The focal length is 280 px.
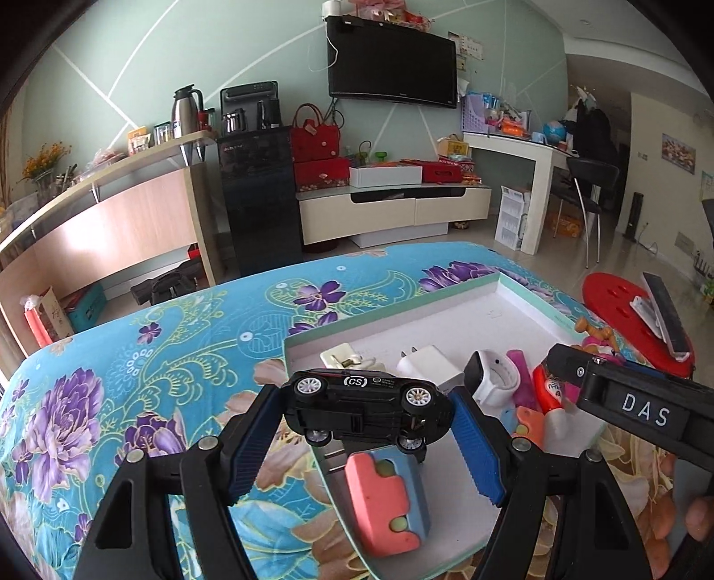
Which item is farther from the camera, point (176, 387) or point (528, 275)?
point (528, 275)

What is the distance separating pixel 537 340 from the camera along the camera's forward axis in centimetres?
26.8

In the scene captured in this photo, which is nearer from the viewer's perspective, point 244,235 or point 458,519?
point 458,519

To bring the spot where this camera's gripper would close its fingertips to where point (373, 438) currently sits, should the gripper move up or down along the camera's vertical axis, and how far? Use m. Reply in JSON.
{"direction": "down", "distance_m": 0.020}

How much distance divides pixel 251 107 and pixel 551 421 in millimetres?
1473

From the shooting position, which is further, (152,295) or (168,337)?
(152,295)

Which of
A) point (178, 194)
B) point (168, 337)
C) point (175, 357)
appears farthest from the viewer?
point (178, 194)

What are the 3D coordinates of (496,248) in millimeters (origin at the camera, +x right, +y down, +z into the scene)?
(868, -427, 1579)

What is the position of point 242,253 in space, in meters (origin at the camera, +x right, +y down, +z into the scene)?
(-0.553, -0.286, 1.168)

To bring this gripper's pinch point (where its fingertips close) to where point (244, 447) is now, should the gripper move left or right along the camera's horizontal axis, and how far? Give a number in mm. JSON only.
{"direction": "left", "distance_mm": 35}

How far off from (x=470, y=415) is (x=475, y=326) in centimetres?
23.1

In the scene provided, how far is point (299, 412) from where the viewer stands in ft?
0.354

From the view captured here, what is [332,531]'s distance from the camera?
0.455ft

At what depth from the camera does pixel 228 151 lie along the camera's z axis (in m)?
0.883

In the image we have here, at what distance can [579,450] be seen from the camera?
6.11 inches

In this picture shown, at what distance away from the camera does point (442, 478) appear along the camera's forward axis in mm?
165

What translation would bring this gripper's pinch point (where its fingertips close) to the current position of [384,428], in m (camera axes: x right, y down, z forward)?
(0.010, 0.013, -0.022)

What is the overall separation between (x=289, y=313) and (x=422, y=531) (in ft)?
0.887

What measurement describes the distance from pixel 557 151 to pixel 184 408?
1.970 metres

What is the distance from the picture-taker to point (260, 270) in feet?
4.088

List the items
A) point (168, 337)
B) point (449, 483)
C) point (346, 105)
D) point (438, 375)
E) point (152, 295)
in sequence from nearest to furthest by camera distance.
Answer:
1. point (449, 483)
2. point (438, 375)
3. point (168, 337)
4. point (152, 295)
5. point (346, 105)

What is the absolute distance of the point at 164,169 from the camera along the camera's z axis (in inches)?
41.17

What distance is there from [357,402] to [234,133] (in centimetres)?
130.1

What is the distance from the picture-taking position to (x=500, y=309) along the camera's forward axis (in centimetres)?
31.8

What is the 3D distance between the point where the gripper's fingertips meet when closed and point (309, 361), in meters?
0.146

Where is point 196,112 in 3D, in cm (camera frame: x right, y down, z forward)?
(-69.8, -85.5, 75.9)

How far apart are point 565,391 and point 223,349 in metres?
0.360
